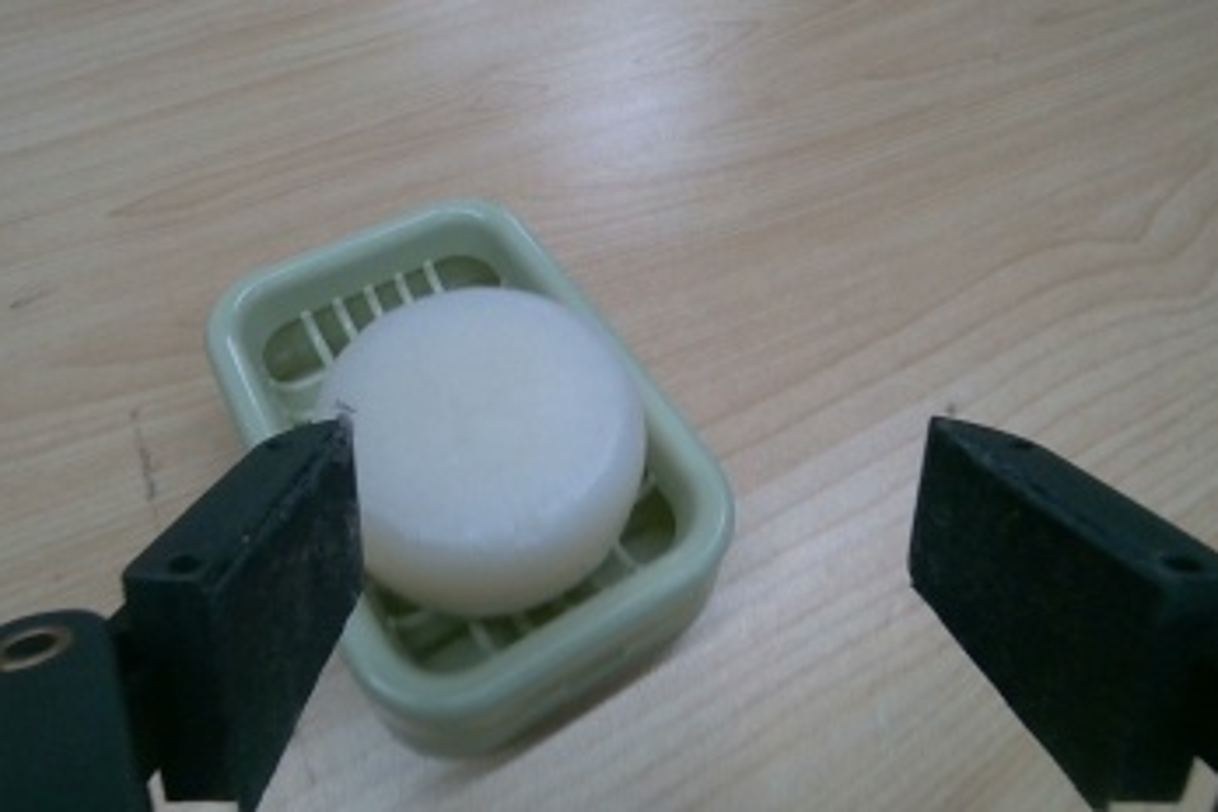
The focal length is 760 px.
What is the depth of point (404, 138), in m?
0.27
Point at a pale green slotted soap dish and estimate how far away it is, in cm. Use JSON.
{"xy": [691, 509], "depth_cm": 16.0}
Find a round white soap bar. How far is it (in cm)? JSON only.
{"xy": [488, 439], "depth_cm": 14.3}
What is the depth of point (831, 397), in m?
0.21
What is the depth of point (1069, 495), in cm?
7.5
